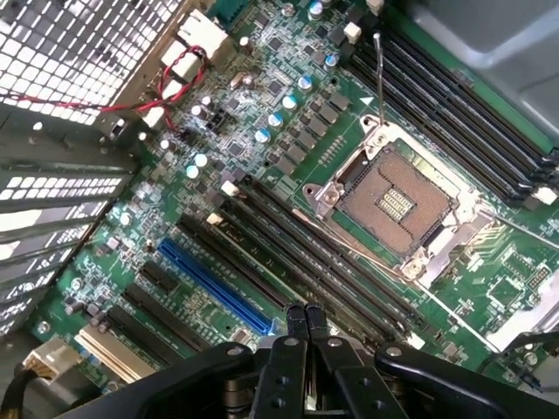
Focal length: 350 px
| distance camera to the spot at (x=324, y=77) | 21 cm |
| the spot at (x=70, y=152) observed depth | 17 cm |
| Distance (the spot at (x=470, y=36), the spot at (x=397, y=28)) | 4 cm |
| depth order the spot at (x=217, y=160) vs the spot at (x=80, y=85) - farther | the spot at (x=217, y=160) |
